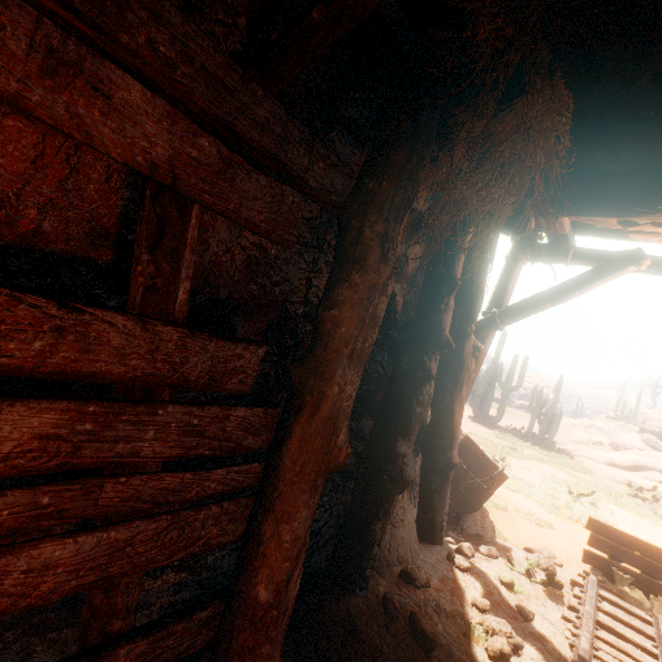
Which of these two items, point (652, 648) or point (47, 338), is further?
point (652, 648)

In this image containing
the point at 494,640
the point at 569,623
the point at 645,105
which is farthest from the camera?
the point at 569,623

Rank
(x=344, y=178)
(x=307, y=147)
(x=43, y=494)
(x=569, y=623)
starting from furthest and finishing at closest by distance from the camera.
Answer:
(x=569, y=623)
(x=344, y=178)
(x=307, y=147)
(x=43, y=494)

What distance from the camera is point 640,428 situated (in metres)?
30.6

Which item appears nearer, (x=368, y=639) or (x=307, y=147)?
(x=307, y=147)

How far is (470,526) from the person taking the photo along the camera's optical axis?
6.71m

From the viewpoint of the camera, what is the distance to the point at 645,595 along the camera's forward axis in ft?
19.6

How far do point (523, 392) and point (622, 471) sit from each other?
31.4 metres

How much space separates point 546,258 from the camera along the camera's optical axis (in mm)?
5910

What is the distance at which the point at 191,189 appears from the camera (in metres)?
1.44

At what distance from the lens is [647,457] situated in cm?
2518

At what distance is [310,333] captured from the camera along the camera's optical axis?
2.94 m

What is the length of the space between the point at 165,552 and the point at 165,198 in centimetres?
147

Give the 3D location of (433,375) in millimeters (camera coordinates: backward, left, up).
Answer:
(-3808, -908, -384)

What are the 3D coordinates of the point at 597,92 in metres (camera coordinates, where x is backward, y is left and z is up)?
(-2.55, -1.61, 1.45)

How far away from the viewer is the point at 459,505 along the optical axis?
6647 millimetres

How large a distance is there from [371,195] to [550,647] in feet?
15.5

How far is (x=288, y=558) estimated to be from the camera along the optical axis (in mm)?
2071

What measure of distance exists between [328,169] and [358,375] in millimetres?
1033

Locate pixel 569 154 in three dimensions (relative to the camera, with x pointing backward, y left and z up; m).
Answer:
(-3.09, -1.73, 1.30)

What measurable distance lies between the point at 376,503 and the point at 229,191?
319 centimetres

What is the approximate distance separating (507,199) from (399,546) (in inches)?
154

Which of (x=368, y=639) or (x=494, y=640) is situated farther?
(x=494, y=640)
